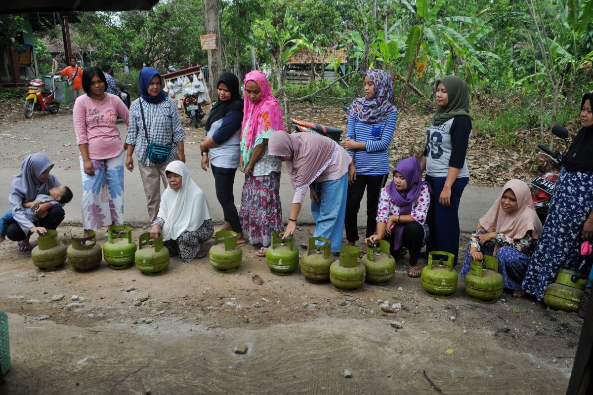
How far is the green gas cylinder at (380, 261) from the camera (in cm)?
396.9
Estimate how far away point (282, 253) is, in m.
4.16
